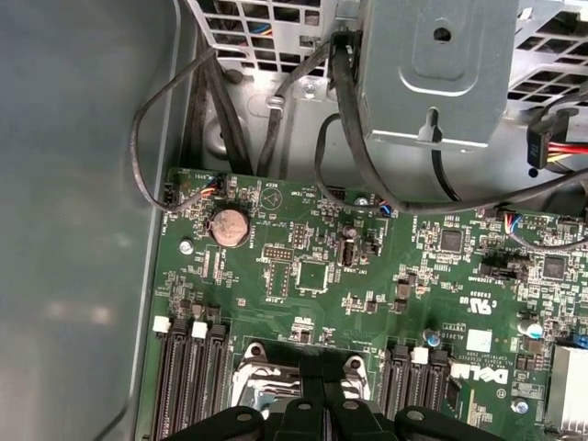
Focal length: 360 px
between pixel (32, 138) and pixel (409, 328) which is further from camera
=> Pixel (409, 328)
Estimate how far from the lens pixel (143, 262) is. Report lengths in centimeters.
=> 19.8 centimeters
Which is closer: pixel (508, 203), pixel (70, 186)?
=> Pixel (70, 186)
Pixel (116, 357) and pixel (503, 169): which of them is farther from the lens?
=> Pixel (503, 169)
